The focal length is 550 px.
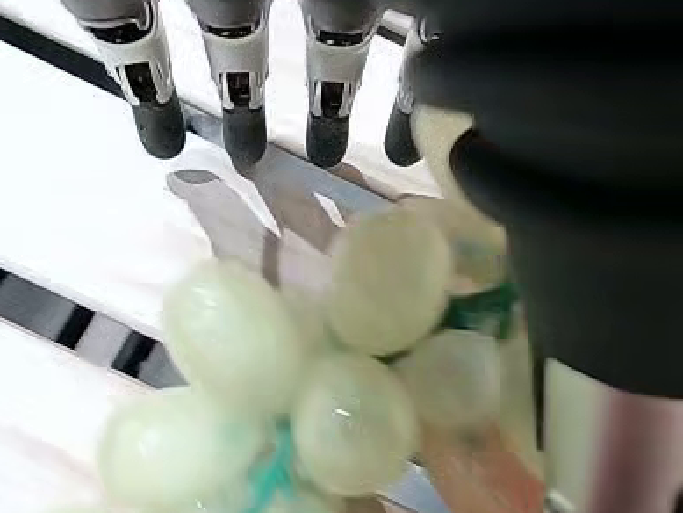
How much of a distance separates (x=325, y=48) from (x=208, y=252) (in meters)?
0.06

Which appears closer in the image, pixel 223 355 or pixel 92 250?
pixel 223 355

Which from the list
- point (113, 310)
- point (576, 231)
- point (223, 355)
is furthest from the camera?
point (113, 310)

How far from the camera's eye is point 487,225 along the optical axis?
123 mm

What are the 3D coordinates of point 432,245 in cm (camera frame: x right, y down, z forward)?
(1.8, -0.2, 11.2)

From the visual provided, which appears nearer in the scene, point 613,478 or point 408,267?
point 613,478

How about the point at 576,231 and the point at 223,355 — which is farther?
the point at 223,355

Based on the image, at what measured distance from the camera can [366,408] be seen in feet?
0.33

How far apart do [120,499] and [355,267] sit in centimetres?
6.6

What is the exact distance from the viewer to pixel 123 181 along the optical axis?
150mm

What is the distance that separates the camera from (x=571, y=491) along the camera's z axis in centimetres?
7.7

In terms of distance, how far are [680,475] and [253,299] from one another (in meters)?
0.07

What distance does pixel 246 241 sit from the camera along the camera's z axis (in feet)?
0.51

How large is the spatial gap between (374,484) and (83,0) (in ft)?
0.33

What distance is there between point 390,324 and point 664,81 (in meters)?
0.07

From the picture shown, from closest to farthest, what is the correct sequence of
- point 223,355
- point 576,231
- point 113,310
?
point 576,231, point 223,355, point 113,310

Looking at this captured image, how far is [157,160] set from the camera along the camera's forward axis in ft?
0.51

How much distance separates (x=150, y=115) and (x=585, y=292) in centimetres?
11.6

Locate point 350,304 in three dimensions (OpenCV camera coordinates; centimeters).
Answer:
(0.2, 1.0, 11.1)

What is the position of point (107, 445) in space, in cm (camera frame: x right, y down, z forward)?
(-4.9, 3.9, 10.9)

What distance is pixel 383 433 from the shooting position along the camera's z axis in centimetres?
10.1

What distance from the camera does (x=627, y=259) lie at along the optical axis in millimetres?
54

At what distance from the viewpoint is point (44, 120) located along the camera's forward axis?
0.496 feet
